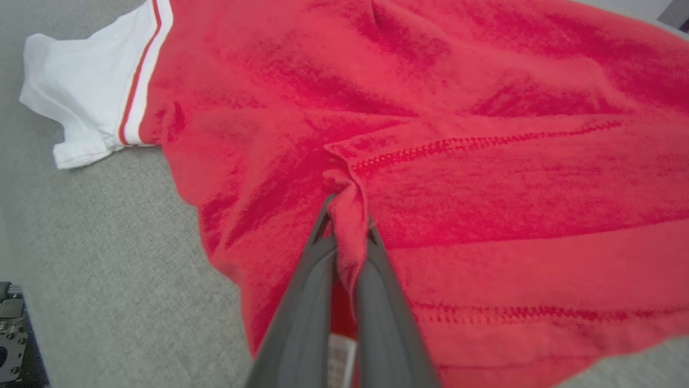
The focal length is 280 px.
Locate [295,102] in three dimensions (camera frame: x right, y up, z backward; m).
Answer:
(-0.027, 0.051, -0.152)

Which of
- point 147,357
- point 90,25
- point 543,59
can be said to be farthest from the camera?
point 90,25

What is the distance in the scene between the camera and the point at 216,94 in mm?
159

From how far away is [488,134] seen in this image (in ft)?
0.410

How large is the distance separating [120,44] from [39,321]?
178 millimetres

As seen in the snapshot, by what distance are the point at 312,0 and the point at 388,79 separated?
0.069 m

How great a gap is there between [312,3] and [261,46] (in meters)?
0.040

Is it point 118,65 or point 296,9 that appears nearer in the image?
point 296,9

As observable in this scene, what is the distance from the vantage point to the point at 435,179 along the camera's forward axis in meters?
0.116

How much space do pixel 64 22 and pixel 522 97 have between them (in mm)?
310

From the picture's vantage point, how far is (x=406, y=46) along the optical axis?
150 millimetres

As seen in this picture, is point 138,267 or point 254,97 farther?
point 254,97

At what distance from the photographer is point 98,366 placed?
0.370ft

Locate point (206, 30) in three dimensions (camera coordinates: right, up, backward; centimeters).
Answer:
(-9.1, 10.8, -17.8)

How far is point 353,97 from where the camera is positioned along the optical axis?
14.6 centimetres

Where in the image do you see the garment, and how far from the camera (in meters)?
(438, 99), 0.141 meters

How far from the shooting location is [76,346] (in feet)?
0.384

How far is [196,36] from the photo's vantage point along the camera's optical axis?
0.586ft
